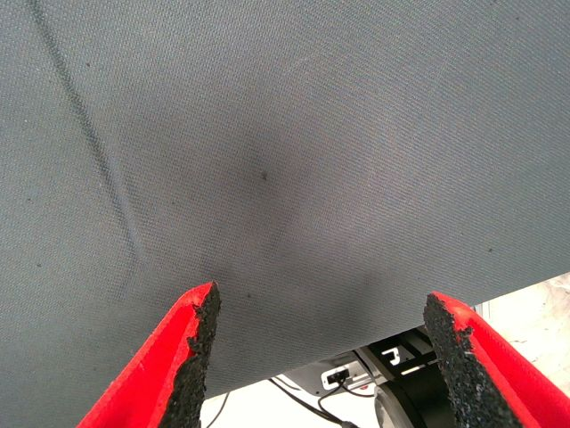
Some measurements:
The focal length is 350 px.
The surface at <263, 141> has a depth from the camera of 115 millimeters.
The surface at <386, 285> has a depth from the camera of 144 millimeters.
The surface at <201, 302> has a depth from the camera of 97 millimeters.
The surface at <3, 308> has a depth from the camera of 112 millimeters.
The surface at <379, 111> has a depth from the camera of 121 millimeters.
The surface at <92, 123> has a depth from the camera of 102 millimeters.
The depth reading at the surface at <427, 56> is 119 millimeters.
